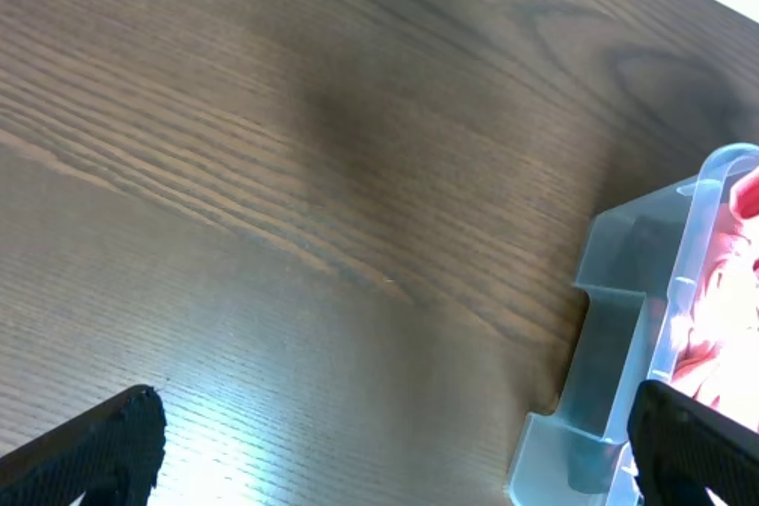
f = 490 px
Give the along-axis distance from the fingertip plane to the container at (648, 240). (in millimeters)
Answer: 218 mm
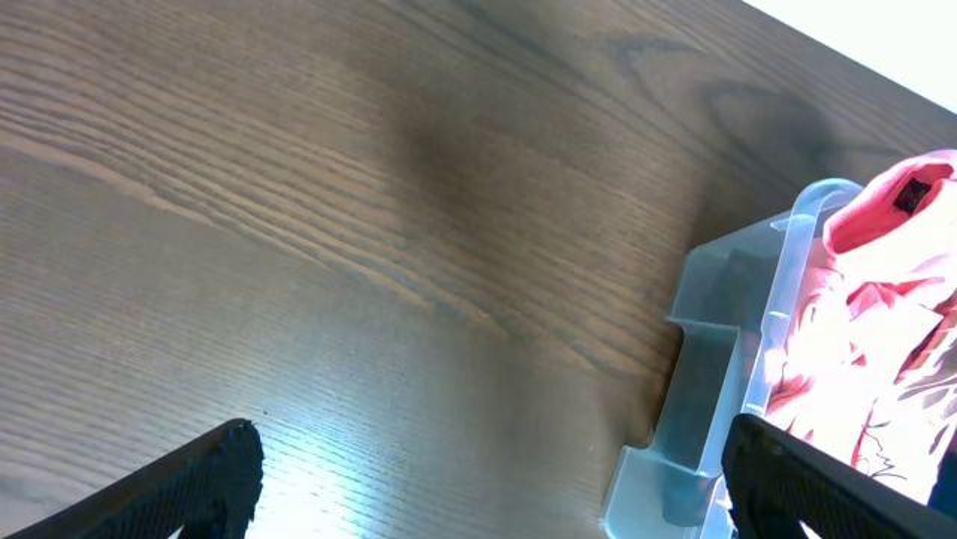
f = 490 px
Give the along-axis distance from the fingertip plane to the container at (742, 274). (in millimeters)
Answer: 217 mm
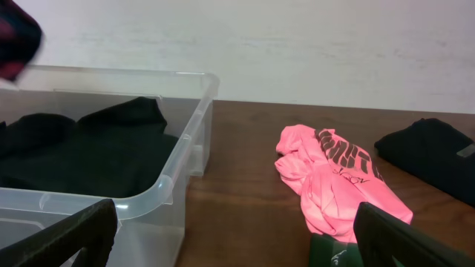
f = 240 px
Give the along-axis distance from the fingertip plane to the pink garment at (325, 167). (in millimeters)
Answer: 210 mm
